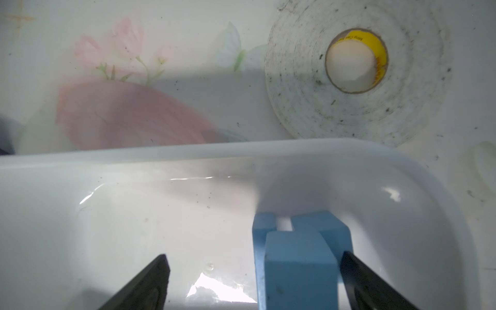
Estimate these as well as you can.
Prompt: From the fingertips, how far forward (along the gripper axis) is the tape roll at (354, 80)? Give it in inches.
Response: 3.0

Prompt: need to line up on the tape roll at (354, 80), how much each way
Give it in inches.
Response: 2.9 to the right; 3.2 up

